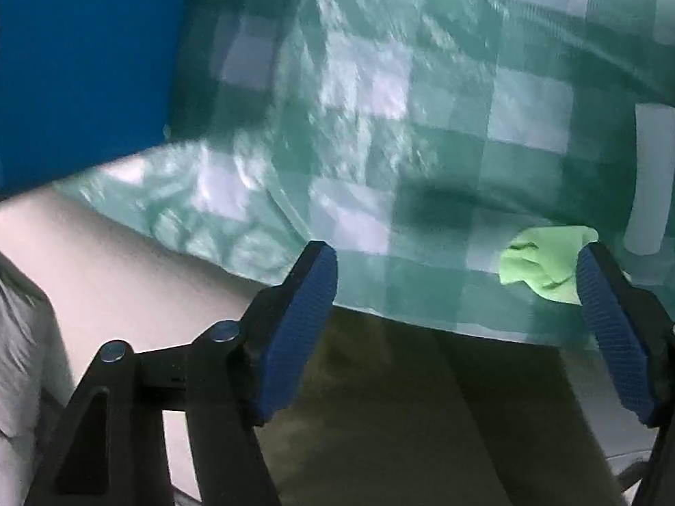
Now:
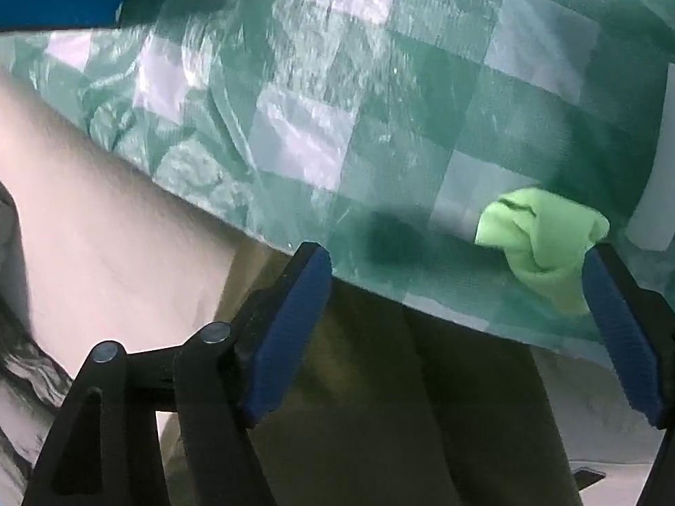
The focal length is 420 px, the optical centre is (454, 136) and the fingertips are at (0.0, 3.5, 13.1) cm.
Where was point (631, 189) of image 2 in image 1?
[621, 207]
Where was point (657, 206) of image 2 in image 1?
[645, 217]
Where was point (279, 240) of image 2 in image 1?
[347, 300]
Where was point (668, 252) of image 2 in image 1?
[661, 252]
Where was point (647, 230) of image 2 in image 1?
[640, 238]
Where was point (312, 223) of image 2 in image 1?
[371, 282]
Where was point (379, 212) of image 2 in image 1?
[425, 265]
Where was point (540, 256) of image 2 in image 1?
[553, 275]
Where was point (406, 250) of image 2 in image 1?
[451, 290]
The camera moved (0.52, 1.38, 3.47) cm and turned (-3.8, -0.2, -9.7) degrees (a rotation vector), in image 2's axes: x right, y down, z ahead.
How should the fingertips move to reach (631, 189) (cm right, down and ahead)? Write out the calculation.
Match in image 1: (621, 207)
Lens distortion: small
With the camera's turn undone = (621, 207) rotated by (3.8, 0.2, 9.7) degrees = (609, 206)
Parallax in x = 609 − 631 = -22 px
Pixels from centre = 609 − 454 = 155 px
Depth = (focal length × move right − pixels from centre × move ahead) ÷ parallax = (420 × 0.52 − 155 × 3.47) ÷ (-22) = (218.4 − 537.85) ÷ (-22) = -319.45 ÷ (-22) = 14.5 cm
Right of the camera ≈ 6.6 cm
Down from the camera ≈ 1.9 cm
Offset = (right, down, depth) − fingertips = (6.6, 1.9, 14.5) − (0.0, 3.5, 13.1) = (6.6, -1.6, 1.4) cm
Between the fingers? no
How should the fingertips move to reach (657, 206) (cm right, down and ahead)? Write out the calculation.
Match in image 1: (645, 217)
Lens distortion: large, but it mostly cancels out here
With the camera's turn undone = (645, 217) rotated by (3.8, 0.2, 9.7) degrees = (630, 219)
Parallax in x = 630 − 657 = -27 px
Pixels from centre = 630 − 454 = 176 px
Depth = (focal length × move right − pixels from centre × move ahead) ÷ parallax = (420 × 0.52 − 176 × 3.47) ÷ (-27) = (218.4 − 610.72) ÷ (-27) = -392.32 ÷ (-27) = 14.5 cm
Right of the camera ≈ 7.7 cm
Down from the camera ≈ 2.6 cm
Offset = (right, down, depth) − fingertips = (7.7, 2.6, 14.5) − (0.0, 3.5, 13.1) = (7.7, -0.9, 1.4) cm
Between the fingers? no
